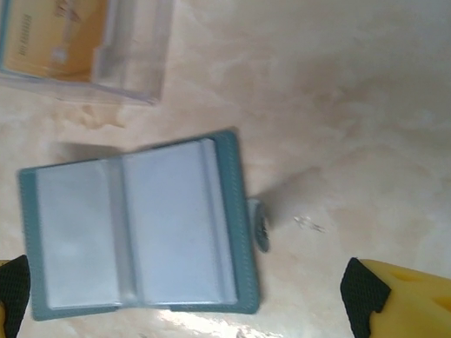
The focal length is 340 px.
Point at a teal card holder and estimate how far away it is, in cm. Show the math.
Position in the image: (138, 227)
Edges: (134, 152), (149, 307)
Apparent size = sqrt((149 - 134)**2 + (307 - 152)**2) = 156 px
True size ~ 10.1 cm
Depth = focal length * true size / apparent size = 340 * 10.1 / 156 = 22.0 cm
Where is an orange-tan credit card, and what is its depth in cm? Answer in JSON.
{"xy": [60, 18], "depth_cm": 21.4}
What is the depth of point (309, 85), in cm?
18.8
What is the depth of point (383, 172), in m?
0.168
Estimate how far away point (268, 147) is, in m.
0.196
